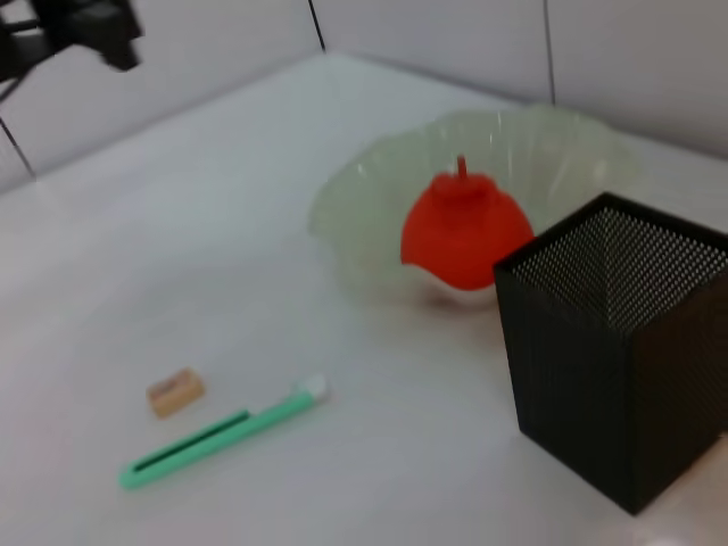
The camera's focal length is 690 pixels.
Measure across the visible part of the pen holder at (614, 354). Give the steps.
True span ~ 13.6 cm
Edges: (611, 195), (611, 498)
Apparent span = 498 - 195 = 303 px
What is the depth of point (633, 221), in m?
0.314
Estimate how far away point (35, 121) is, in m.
0.798
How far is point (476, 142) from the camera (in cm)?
54.5
